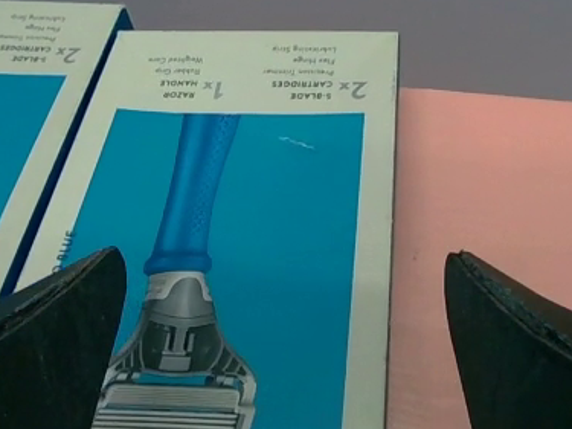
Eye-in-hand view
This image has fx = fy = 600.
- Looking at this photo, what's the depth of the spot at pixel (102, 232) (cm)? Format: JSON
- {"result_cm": 18.4}
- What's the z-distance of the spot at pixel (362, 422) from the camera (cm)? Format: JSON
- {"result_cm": 14.7}
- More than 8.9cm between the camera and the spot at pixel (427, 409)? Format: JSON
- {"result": true}
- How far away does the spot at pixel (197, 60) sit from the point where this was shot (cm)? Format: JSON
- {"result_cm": 21.5}
